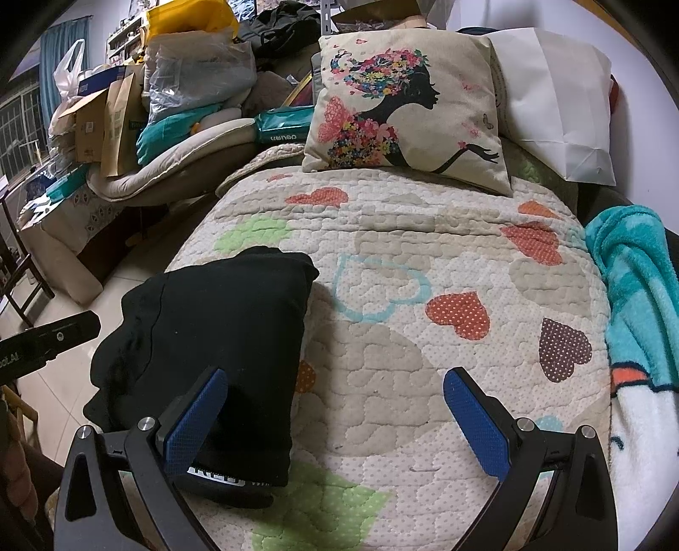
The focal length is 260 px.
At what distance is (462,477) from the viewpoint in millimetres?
127

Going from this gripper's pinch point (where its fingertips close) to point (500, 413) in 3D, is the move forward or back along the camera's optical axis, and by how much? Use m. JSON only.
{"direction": "back", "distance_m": 0.058}

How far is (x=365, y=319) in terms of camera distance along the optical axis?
0.229 metres

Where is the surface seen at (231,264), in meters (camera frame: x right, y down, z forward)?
(-0.085, -0.023, 0.199)

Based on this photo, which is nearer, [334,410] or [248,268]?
[334,410]

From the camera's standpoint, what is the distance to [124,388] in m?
0.130

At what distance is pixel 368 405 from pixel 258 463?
8.9 cm

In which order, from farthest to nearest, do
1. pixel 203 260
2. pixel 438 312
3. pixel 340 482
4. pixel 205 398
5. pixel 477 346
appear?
pixel 203 260 → pixel 438 312 → pixel 477 346 → pixel 340 482 → pixel 205 398

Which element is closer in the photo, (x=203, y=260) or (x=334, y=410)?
(x=334, y=410)

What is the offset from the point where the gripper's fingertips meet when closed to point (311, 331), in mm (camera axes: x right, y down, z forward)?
(-22, -2, 95)

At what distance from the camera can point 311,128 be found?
42.1 cm

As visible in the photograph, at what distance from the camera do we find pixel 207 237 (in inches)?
13.05

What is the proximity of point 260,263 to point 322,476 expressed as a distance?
0.163m

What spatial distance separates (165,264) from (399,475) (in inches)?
41.56

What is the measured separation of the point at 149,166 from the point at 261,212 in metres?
0.426

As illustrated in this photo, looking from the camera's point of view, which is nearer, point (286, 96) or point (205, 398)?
point (205, 398)

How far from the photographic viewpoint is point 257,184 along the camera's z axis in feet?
1.407

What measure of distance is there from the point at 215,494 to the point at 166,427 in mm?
72

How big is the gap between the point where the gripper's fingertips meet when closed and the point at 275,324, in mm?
52

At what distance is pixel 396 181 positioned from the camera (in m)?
0.396

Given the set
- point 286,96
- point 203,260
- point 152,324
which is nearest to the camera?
point 152,324

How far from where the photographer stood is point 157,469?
0.045 m

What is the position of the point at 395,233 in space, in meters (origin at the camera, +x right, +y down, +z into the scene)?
(0.073, -0.071, 0.306)

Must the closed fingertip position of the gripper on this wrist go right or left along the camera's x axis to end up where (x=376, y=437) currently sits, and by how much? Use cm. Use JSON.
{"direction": "right", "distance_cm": 2.7}

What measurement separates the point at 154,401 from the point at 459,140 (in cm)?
48.9

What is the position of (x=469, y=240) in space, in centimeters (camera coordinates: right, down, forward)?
(16.6, -6.5, 29.0)

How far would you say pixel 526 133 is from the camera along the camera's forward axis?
0.348 m
